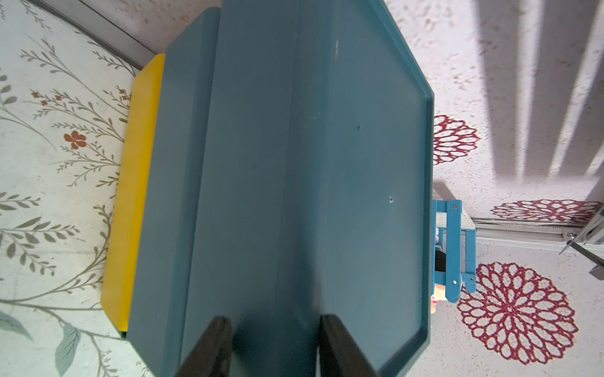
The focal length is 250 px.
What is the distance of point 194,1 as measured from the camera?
21.0 centimetres

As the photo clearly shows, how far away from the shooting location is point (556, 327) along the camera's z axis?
636mm

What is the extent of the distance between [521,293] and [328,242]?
32.70 inches

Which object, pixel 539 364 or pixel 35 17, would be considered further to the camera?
pixel 539 364

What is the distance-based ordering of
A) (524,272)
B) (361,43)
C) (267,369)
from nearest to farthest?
1. (267,369)
2. (361,43)
3. (524,272)

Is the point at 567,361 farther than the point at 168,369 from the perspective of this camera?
Yes

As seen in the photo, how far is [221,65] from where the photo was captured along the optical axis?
0.411ft

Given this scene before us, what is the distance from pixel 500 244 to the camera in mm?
733

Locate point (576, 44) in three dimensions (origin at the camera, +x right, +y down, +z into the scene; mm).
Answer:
(226, -112, 228)

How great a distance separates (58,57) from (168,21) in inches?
3.85

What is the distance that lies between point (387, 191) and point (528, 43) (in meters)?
0.19

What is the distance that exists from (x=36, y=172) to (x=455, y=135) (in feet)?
1.54

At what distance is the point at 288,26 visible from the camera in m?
0.10

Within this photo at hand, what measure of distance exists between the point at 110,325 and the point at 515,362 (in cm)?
86.0

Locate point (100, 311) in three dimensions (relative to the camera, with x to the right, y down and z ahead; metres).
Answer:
(-0.180, 0.104, 0.208)

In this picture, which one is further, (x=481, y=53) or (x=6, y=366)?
(x=481, y=53)

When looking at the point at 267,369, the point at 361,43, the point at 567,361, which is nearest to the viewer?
the point at 267,369

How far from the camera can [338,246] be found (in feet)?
0.37

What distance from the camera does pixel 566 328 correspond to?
2.059 ft

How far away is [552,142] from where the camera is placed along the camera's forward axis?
35.1 cm

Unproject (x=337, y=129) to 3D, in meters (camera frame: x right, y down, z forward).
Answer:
(0.015, -0.025, 0.115)

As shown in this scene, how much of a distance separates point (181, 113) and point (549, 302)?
892 millimetres

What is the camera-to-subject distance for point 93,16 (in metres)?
0.21
